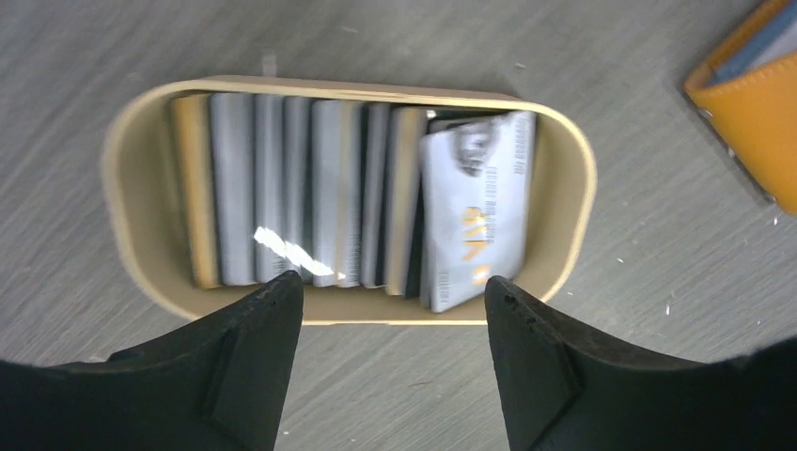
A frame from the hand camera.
[request] What lateral offset separates the oval tan tray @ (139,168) from the gripper's fingertips in inches? No need to be exact.
[reply] Left by 4 inches.
[request] What lateral offset separates the card holder @ (745,102) from the gripper's fingertips in inches? No need to be exact.
[reply] Right by 6 inches.
[request] How far in front of the tool tip does the card holder @ (745,102) sit along the gripper's pointing direction, ignoring sideways offset in inches? No need to be exact.
[reply] 3 inches.
